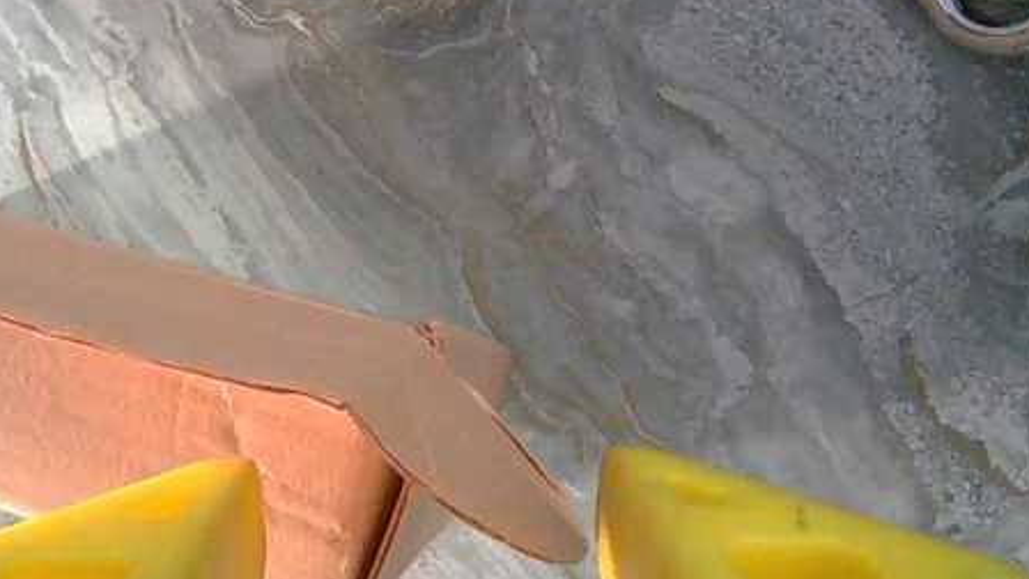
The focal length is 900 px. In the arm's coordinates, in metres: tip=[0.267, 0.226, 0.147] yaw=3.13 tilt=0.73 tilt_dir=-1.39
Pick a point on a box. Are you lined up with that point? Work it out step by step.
Box: pixel (28, 387)
Spot straight below the gripper: (455, 482)
Gap right in the picture ≈ -0.063 m
Gap up in the picture ≈ 0.012 m
Picture right, in the arm's axes = (cos(yaw), sin(yaw)) = (cos(3.13), sin(3.13)) = (-1.000, 0.012)
Picture up, in the arm's axes = (-sin(yaw), cos(yaw)) = (-0.012, -1.000)
Move = gap right · picture right + gap up · picture up = -0.063 · (-1.000, 0.012) + 0.012 · (-0.012, -1.000) = (0.063, -0.013) m
Target = tip + move = (0.267, 0.226) + (0.063, -0.013) = (0.330, 0.213) m
Distance to move = √(0.063² + (-0.013)²) = 0.064 m
Lined up (within 0.02 m)? 0.064 ≥ 0.02, so no
